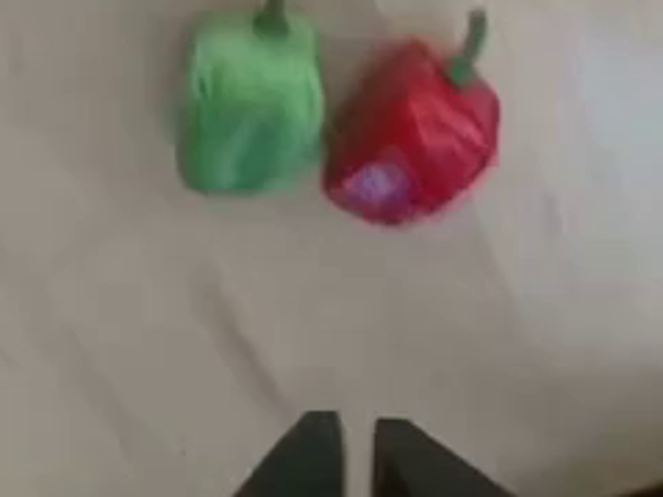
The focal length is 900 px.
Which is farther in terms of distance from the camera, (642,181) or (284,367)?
(284,367)

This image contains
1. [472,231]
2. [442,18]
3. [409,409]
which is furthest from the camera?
[409,409]

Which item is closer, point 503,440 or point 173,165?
point 173,165

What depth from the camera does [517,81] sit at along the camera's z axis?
0.609 ft

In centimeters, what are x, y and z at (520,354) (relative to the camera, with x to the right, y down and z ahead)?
(4.5, 2.6, 21.9)

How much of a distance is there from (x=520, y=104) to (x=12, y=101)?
4.15 inches

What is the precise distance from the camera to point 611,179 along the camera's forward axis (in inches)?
7.72

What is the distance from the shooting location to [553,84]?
0.609 ft

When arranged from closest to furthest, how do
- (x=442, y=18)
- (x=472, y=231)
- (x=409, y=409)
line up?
(x=442, y=18)
(x=472, y=231)
(x=409, y=409)

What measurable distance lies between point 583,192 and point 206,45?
3.47 inches

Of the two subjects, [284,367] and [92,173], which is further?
[284,367]

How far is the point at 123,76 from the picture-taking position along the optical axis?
0.18m

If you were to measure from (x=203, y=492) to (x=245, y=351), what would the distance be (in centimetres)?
5.1

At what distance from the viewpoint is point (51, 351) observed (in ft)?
0.72

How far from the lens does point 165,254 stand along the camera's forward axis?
0.21m

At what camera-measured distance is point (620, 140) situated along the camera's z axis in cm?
19.2

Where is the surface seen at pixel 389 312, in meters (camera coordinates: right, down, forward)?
(0.013, 0.015, 0.213)

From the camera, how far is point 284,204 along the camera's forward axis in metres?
0.20

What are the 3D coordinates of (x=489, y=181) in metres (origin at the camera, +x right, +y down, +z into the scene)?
(0.033, -0.014, 0.197)

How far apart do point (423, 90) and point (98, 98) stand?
0.07 meters

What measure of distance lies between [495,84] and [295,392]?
0.296 feet

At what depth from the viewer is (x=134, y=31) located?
0.592 feet

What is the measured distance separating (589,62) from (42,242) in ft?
0.41
